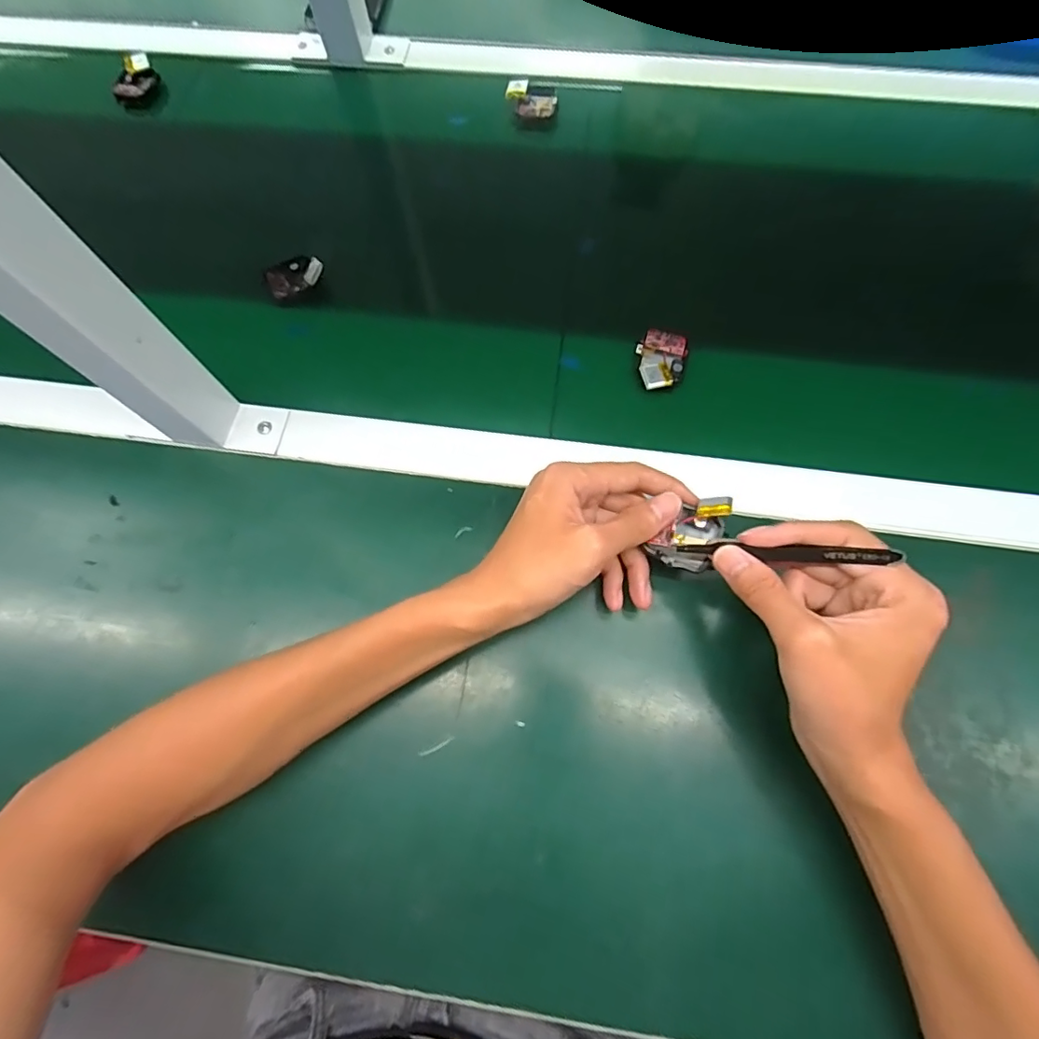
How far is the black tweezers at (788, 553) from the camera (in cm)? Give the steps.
Opposite edges: (674, 549), (901, 560)
Real size across the line of sight: about 12.0 cm
Apparent size = sqrt((901 - 674)^2 + (560 - 549)^2) = 227 px
Focal length: about 530 px
Depth = focal length * real size / apparent size = 530 * 12.0 / 227 = 28.0 cm
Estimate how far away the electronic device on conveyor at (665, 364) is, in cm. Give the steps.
Opposite edges: (653, 328), (653, 391)
Real size across the line of sight: about 4.8 cm
Apparent size = 391 - 328 = 63 px
Depth = focal length * real size / apparent size = 530 * 4.8 / 63 = 40.4 cm
